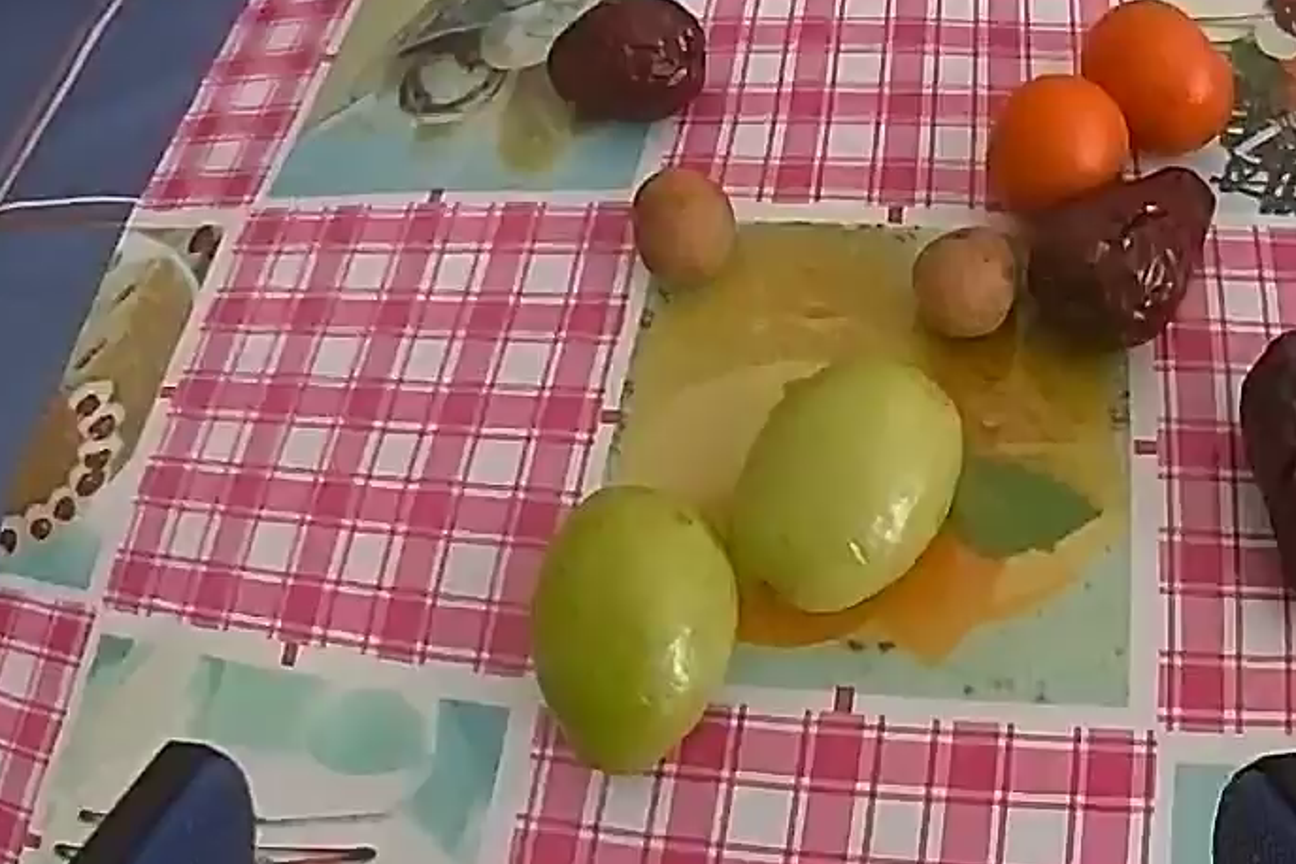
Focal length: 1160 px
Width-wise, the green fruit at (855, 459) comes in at 3.8 centimeters.
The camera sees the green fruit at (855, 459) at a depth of 21.1 centimeters.
